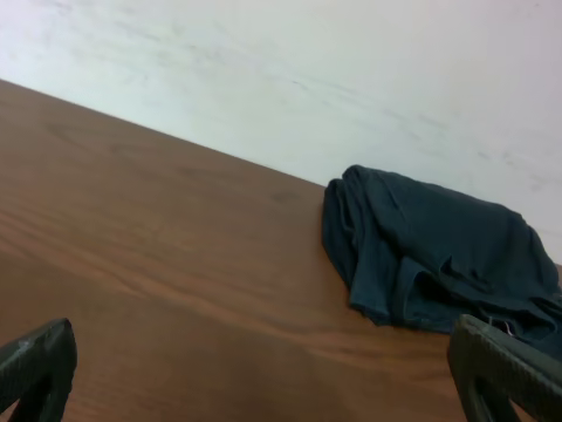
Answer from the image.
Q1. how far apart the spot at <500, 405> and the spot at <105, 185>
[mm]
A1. Looks like 440 millimetres.

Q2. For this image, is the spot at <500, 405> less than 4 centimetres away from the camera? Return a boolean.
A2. False

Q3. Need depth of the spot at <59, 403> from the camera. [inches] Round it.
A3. Around 3 inches.

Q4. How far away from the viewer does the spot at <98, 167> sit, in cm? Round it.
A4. Depth: 47 centimetres.

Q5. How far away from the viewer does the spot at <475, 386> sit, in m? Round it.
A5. 0.09 metres or so.

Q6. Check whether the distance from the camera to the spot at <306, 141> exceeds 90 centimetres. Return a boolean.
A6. False

